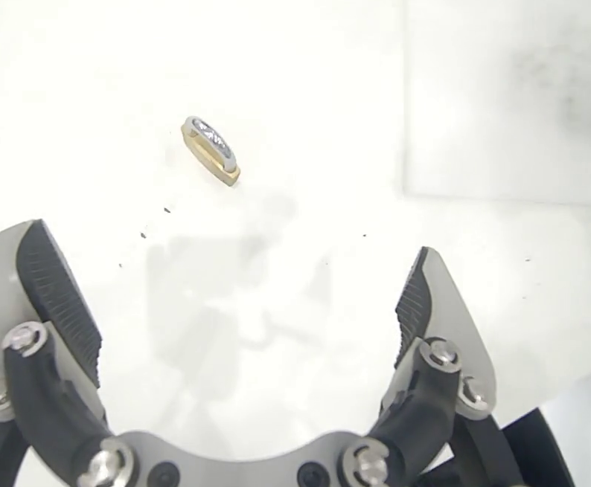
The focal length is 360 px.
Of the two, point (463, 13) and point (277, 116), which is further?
point (463, 13)

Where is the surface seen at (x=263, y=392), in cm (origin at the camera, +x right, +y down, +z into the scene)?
(-2.3, 10.7, 25.8)

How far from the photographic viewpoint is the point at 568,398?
0.323 meters

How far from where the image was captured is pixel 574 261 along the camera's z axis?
0.311 metres

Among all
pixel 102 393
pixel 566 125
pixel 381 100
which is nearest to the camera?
pixel 102 393

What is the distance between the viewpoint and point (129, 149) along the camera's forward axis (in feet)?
0.771

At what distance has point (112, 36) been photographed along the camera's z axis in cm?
23.2

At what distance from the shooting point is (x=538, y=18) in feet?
0.987

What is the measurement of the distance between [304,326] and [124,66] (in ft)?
0.745

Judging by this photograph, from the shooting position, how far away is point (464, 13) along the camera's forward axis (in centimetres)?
28.7

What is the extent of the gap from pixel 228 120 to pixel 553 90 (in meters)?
0.265

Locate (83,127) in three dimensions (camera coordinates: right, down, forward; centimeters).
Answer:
(-14.7, -8.1, 22.8)

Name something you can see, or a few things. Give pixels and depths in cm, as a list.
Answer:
- lock [211,152]: 21.9 cm

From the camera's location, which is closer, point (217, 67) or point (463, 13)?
point (217, 67)

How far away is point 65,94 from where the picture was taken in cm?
22.5

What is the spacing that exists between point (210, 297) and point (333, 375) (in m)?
0.108

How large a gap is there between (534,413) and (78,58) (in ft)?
1.504

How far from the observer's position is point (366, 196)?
0.272 m
